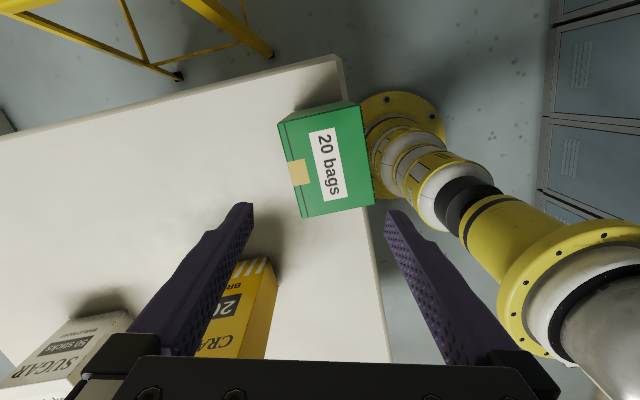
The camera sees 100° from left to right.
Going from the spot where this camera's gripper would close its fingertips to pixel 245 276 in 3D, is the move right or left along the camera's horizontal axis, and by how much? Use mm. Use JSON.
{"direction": "left", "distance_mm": 105}

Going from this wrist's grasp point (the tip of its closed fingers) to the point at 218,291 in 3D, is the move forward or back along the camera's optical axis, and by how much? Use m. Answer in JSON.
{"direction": "back", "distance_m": 0.063}

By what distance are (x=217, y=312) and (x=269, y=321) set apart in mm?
74

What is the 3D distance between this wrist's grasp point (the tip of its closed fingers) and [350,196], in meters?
0.09

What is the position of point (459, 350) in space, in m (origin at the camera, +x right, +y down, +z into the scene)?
(0.042, 0.045, 0.082)

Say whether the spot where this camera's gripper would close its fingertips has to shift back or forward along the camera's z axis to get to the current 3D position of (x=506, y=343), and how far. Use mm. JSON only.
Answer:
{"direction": "back", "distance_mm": 91}

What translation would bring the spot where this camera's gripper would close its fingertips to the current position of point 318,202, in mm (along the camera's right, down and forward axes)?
(-1, -9, 82)

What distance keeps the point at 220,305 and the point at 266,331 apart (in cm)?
6.7

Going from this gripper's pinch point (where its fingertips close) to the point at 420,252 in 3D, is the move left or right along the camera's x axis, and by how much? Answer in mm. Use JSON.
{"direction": "right", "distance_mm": 45}

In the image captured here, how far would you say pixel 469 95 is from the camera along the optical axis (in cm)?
103.3

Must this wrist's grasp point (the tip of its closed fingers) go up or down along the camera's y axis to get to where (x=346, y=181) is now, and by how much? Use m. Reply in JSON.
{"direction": "up", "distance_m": 0.028}

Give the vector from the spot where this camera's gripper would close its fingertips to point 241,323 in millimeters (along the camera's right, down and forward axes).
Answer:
(-87, 125, 132)

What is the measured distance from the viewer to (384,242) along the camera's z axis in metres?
1.26

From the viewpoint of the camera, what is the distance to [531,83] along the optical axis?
3.343ft

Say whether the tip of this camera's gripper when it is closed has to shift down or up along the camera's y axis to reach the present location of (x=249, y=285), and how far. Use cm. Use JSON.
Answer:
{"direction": "down", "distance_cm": 10.3}

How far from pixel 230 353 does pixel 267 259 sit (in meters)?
0.16

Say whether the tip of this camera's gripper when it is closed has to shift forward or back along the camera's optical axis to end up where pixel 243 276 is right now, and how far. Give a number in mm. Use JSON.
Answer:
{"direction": "forward", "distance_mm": 216}

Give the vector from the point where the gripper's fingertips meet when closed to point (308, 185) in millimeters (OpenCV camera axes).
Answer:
(-10, -24, 76)

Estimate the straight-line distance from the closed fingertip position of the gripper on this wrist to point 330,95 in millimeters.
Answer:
222

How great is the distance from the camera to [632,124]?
74.5cm
